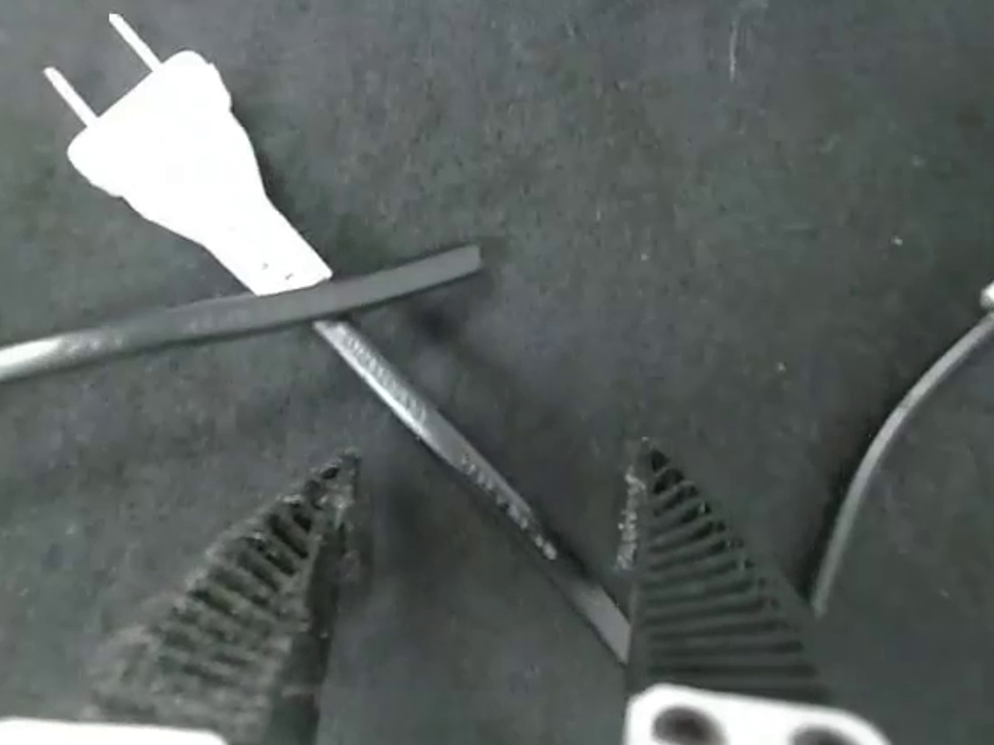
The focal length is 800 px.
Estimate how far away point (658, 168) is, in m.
0.132
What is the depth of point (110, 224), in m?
0.128
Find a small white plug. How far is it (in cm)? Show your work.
Pixel: (168, 150)
Endpoints: (125, 200), (244, 132)
Size in the image = √((244 − 125)² + (200 − 132)²) = 137 px
Real size ≈ 2.1 cm
Depth = focal length × real size ÷ size in the image = 800 × 2.1 ÷ 137 = 12.3 cm
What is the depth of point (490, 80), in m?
0.129
